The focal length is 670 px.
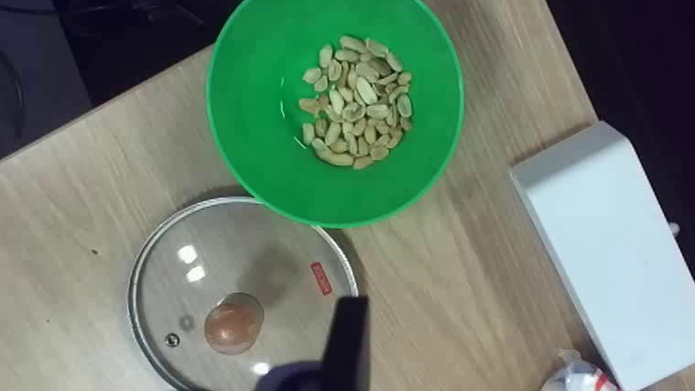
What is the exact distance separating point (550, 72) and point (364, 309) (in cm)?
37.3

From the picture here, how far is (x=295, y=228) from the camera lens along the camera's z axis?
0.502 meters

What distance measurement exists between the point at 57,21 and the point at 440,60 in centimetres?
47.2

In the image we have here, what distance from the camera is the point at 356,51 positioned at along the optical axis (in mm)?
474

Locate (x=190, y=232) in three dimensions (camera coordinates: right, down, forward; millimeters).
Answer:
(-113, 28, 508)

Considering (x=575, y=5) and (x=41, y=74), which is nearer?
(x=41, y=74)

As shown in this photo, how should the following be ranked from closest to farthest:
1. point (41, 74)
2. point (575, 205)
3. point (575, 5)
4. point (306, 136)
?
point (575, 205) → point (306, 136) → point (41, 74) → point (575, 5)

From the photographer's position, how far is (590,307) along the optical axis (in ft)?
1.442

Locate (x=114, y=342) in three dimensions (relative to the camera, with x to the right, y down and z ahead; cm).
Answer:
(-17.4, 11.2, 52.7)

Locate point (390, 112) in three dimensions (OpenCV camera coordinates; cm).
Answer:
(3.1, -5.8, 47.5)

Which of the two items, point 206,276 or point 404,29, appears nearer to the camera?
point 404,29

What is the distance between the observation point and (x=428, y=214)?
19.56 inches

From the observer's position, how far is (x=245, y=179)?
0.432 meters

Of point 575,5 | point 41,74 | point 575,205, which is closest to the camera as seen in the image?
point 575,205

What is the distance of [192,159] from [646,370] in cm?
35.5

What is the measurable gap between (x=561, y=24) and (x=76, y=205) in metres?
0.963

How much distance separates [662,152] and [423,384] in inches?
36.51

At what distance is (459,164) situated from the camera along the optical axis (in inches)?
19.27

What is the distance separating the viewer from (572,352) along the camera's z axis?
0.477m

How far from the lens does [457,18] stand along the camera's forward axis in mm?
474

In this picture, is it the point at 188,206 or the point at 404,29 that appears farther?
the point at 188,206

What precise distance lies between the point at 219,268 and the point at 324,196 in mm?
111

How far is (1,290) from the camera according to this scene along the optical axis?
20.66 inches
